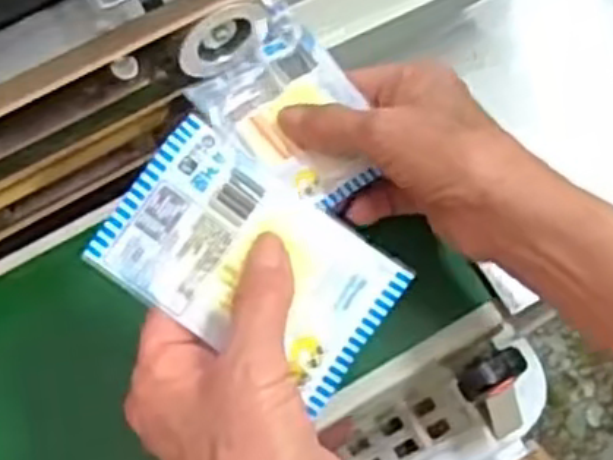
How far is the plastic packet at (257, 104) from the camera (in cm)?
45.9
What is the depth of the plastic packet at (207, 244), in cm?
36.2
